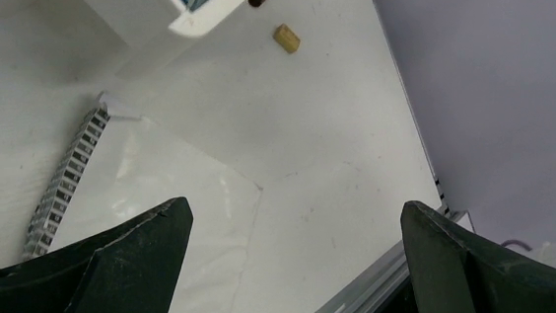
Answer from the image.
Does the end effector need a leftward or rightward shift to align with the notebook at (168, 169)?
I'm going with left.
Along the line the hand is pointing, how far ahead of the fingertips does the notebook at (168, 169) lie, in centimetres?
Approximately 12.5 cm.
